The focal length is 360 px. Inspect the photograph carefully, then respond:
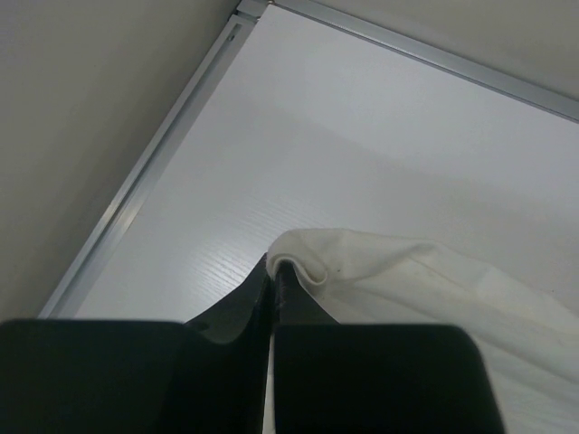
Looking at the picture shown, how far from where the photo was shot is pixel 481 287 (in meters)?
0.32

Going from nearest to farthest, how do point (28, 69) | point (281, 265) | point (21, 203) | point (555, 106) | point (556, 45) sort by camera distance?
point (281, 265) < point (28, 69) < point (21, 203) < point (556, 45) < point (555, 106)

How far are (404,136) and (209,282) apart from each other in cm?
25.0

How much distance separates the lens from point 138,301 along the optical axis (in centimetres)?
34.6

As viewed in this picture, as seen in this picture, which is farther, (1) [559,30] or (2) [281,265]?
(1) [559,30]

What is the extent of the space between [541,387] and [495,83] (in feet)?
1.00

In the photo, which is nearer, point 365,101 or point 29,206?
point 29,206

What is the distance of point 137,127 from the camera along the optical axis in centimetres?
40.1

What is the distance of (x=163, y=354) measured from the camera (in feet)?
0.11

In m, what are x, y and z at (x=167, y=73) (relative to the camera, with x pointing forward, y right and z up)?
(0.407, -0.140, 0.169)

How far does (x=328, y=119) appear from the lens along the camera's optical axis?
1.253ft

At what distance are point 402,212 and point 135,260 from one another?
272mm

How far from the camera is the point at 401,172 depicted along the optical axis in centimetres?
36.3

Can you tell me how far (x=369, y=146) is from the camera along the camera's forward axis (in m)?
0.37

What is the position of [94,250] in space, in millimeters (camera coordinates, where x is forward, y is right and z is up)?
(367, -203, -31)

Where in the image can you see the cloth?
[362, 262]

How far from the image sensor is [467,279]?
327 millimetres

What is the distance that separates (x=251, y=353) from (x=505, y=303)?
1.130 feet
